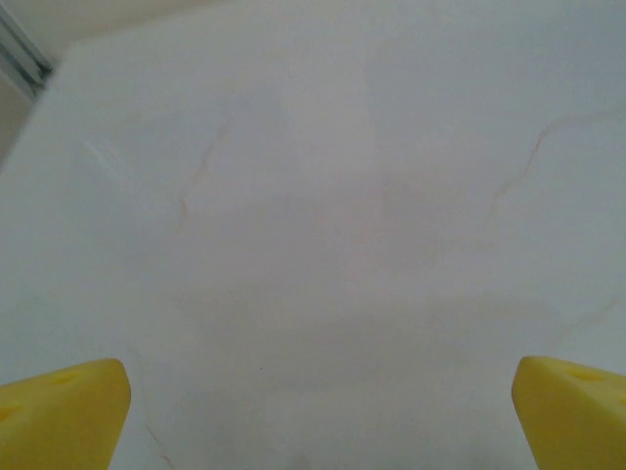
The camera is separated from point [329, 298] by 19 cm.
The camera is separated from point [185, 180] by 26 cm.
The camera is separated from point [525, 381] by 9 cm.
